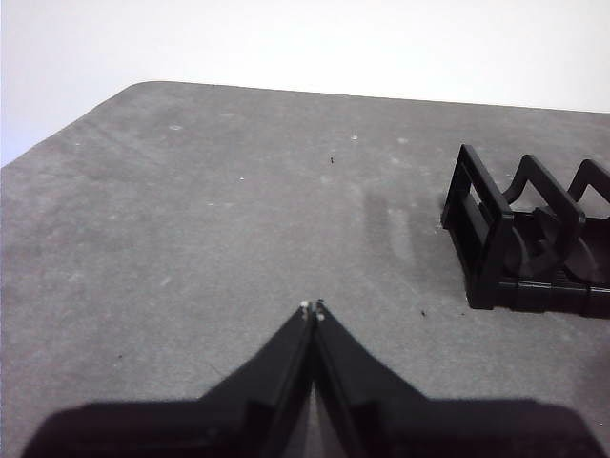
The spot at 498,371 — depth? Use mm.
266 mm.
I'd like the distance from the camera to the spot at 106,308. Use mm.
291 mm.
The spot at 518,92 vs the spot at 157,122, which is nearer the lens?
The spot at 157,122.
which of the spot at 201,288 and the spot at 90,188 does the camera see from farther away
The spot at 90,188.
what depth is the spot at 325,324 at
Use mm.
113 mm.
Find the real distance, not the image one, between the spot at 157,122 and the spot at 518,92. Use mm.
586 mm.
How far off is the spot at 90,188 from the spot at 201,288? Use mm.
196 mm.
